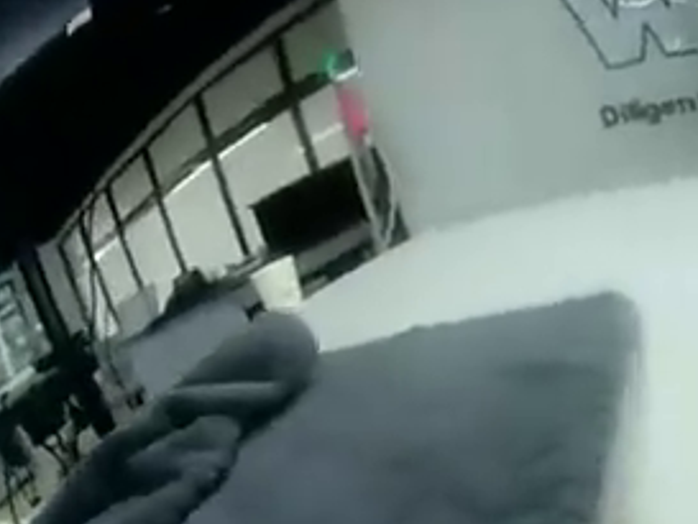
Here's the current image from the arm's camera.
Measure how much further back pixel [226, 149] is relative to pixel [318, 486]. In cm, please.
405 cm
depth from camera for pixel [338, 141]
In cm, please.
367 cm
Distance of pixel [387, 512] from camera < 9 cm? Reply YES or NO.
NO
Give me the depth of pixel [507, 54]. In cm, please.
248 cm
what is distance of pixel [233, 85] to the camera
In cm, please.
408 cm
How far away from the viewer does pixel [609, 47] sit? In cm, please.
225 cm
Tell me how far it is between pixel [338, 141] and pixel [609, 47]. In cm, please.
189 cm
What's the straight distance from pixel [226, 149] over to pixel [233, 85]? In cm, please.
51 cm
